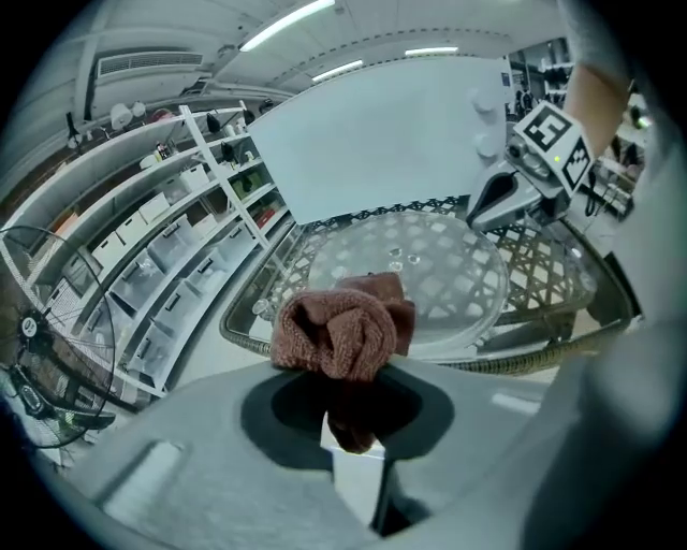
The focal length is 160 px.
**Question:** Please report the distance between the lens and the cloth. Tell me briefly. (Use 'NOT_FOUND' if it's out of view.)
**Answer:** The camera sees the cloth at a depth of 2.1 inches.

